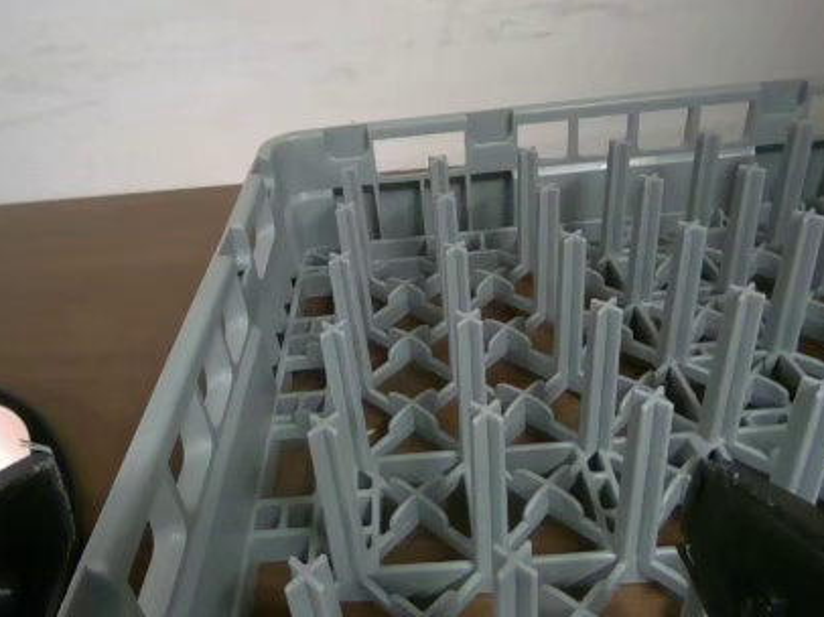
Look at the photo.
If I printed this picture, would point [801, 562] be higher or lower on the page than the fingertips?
Lower
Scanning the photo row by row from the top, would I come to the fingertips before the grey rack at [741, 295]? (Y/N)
N
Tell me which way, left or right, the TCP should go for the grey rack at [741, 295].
Right
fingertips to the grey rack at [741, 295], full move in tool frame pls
13.7 cm to the right, 4.8 cm down, 14.9 cm forward
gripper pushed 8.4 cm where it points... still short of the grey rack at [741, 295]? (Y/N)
Y
